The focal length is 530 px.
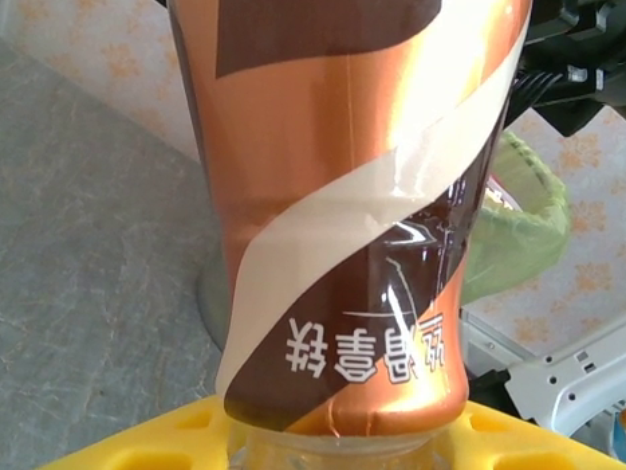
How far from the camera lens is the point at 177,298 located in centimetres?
53.2

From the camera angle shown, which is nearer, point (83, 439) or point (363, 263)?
point (363, 263)

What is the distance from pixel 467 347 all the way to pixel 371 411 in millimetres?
709

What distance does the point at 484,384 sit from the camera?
17.64 inches

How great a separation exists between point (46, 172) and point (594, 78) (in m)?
0.546

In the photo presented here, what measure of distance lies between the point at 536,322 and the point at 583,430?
0.155 m

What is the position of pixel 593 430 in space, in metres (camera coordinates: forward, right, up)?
(0.680, 0.370, -0.258)

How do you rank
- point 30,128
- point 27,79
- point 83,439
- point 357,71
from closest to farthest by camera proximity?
point 357,71 < point 83,439 < point 30,128 < point 27,79

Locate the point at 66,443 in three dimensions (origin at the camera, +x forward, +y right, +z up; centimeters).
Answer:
(38.6, -17.8, -15.1)

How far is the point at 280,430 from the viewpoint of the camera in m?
0.067

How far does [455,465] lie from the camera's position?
6.8 cm

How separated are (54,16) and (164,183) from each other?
0.999ft

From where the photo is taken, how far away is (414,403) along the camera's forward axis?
0.067 meters

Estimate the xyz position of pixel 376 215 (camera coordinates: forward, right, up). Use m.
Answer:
(0.064, 0.008, 0.002)

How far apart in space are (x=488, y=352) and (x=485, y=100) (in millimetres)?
735

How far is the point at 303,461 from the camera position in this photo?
0.224ft

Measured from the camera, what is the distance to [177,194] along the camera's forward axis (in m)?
0.648

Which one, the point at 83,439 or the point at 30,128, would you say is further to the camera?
the point at 30,128

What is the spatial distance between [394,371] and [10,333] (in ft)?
1.443

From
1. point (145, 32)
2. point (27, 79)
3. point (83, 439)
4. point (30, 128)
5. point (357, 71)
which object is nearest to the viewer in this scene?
point (357, 71)

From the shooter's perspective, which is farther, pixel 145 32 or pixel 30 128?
pixel 145 32

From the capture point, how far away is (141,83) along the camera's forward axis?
746mm

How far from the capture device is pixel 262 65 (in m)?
0.064
